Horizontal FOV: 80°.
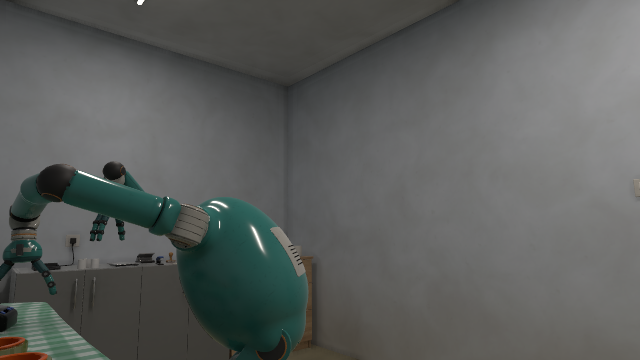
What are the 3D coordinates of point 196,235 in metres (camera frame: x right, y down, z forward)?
(-0.341, 0.153, 1.046)

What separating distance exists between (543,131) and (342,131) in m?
1.663

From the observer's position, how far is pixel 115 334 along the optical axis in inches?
92.59

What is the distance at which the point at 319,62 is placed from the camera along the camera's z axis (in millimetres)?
3568

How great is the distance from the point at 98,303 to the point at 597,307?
2774mm

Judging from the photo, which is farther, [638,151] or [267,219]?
[638,151]

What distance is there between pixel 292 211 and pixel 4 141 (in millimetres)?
2341

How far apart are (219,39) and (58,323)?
2.611 meters

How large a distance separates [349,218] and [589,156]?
70.16 inches

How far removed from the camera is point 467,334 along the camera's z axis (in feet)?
7.840

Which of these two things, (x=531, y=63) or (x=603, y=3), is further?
(x=531, y=63)

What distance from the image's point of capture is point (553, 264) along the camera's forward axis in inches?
81.20

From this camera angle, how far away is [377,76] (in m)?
3.158

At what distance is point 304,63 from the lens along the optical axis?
358.6 centimetres

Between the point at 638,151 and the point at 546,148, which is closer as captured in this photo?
the point at 638,151

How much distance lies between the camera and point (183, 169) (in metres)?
3.268

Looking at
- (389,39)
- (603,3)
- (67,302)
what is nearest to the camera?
(603,3)

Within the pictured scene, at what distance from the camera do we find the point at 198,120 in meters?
3.410

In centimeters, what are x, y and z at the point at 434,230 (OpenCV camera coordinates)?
(79.4, 35.0, 263.0)

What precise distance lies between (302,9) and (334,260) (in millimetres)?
2054

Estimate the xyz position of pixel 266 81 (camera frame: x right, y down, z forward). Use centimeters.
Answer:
(-55.8, -102.8, 395.6)

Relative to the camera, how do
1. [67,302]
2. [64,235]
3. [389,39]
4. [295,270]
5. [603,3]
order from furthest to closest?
[389,39]
[64,235]
[67,302]
[603,3]
[295,270]

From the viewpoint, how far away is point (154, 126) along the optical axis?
123.94 inches
